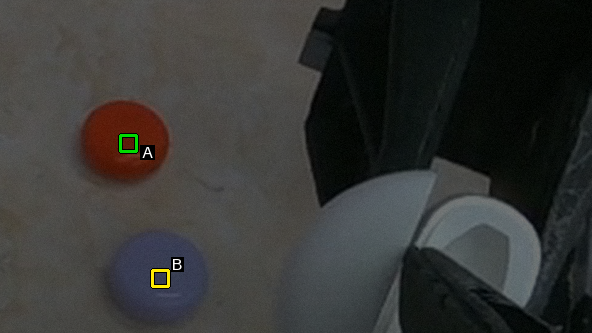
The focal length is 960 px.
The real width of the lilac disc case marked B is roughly 5.0 cm.
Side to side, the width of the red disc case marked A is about 5.0 cm.
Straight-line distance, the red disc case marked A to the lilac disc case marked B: 8.6 cm.
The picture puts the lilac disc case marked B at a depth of 47.1 cm.
